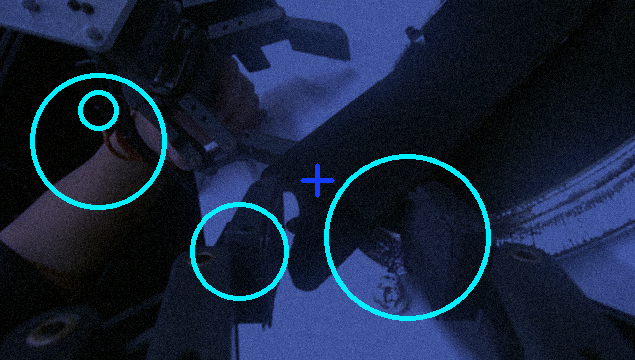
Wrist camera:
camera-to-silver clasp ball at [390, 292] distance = 11.8 cm.
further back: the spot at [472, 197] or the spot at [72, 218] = The spot at [72, 218].
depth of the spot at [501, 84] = 9.5 cm.
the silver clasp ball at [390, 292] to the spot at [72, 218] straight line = 31.2 cm.
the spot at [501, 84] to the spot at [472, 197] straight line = 3.4 cm.
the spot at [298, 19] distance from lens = 20.7 cm.
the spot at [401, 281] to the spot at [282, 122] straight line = 17.0 cm.
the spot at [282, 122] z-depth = 25.5 cm.
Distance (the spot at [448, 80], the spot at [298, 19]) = 12.9 cm.
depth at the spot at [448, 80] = 11.3 cm.
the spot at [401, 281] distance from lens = 11.9 cm.
